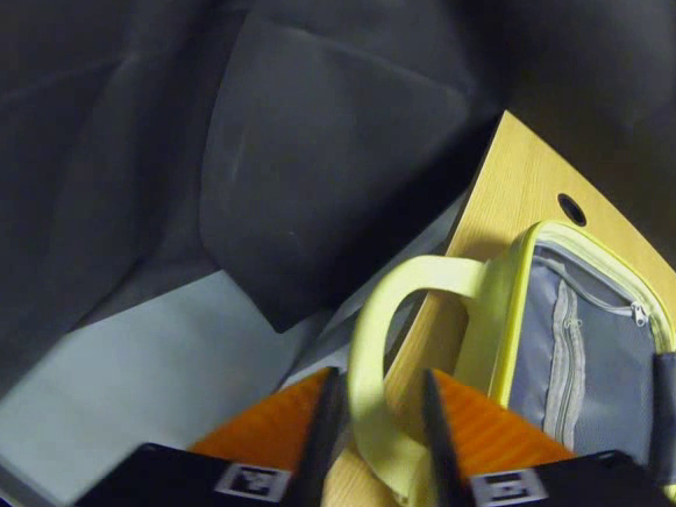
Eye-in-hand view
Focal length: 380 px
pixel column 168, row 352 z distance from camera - 31.9 inches
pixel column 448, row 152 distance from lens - 22.6 inches
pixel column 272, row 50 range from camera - 17.0 inches
